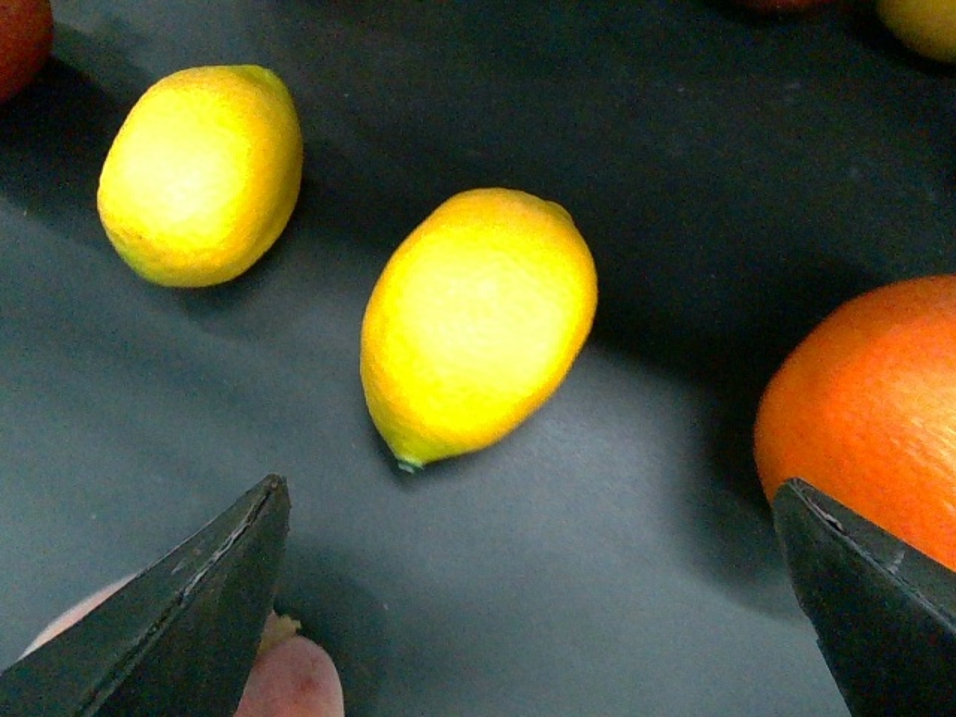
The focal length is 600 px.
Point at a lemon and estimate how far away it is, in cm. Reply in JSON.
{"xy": [478, 320], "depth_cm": 15.2}
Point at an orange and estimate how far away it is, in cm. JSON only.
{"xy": [867, 420], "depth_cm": 13.5}
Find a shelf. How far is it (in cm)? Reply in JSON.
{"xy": [672, 135], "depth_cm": 24.0}
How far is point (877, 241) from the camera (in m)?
0.224
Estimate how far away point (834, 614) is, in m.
0.086
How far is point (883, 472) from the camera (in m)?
0.132
